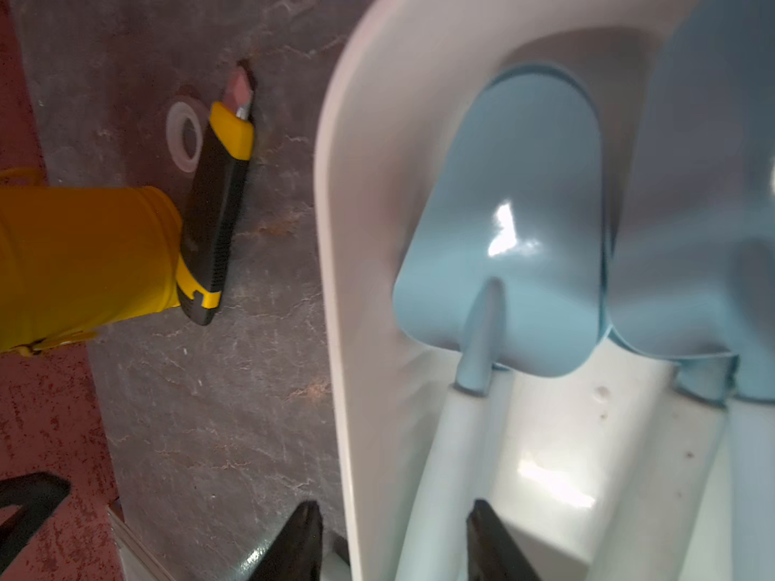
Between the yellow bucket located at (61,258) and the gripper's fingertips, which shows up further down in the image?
In the image, the gripper's fingertips appear further down.
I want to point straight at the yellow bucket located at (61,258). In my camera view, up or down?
Needs to go up.
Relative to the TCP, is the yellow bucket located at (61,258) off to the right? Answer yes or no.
No.
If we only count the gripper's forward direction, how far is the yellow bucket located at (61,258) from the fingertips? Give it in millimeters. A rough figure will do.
About 149 mm.
